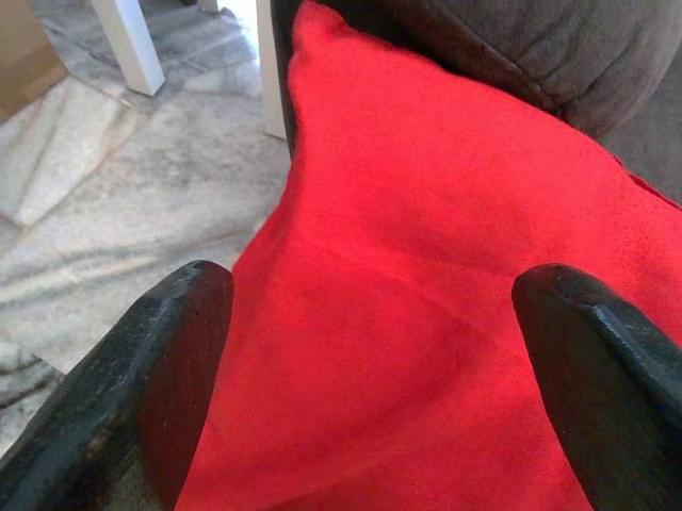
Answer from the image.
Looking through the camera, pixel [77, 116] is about 792 mm away.
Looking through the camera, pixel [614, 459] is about 65 mm away.
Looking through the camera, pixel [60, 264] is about 657 mm away.
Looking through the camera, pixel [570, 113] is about 240 mm away.
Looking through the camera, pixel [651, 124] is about 302 mm away.
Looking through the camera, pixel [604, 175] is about 227 mm away.
